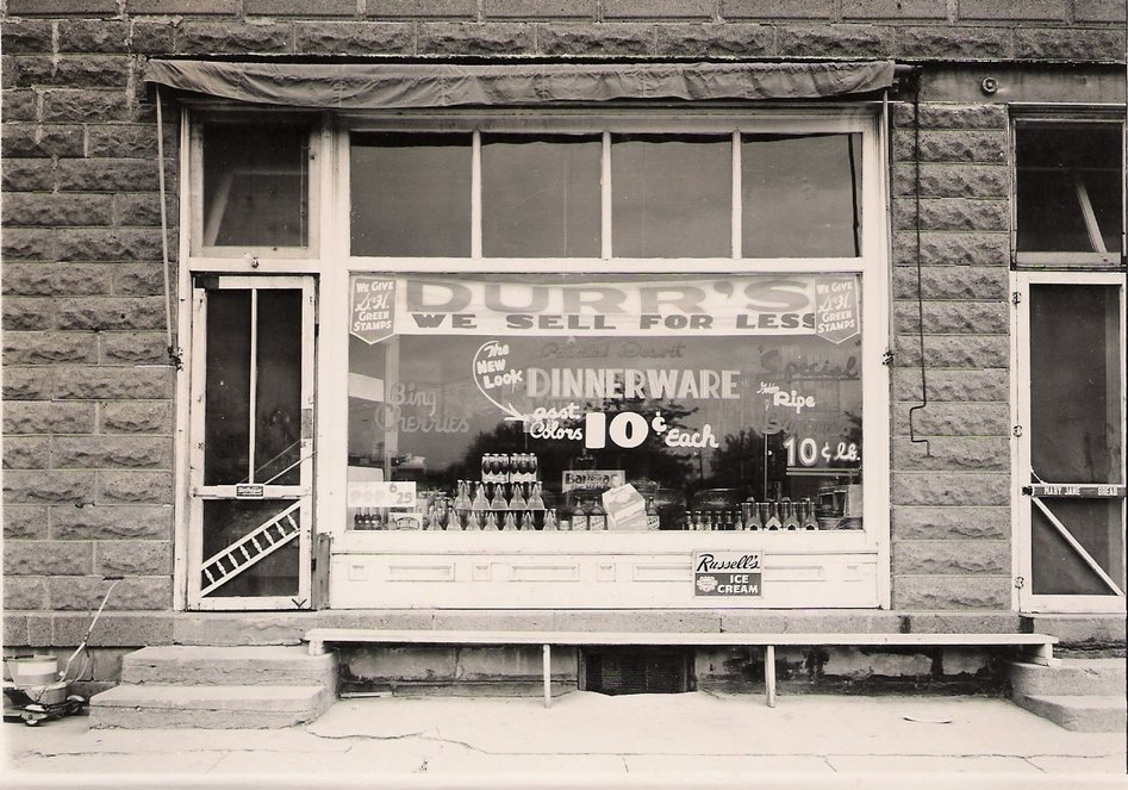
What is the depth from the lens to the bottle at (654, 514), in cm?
755.1
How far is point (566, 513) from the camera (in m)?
7.598
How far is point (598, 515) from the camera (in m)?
7.574
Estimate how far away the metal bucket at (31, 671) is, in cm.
675.4
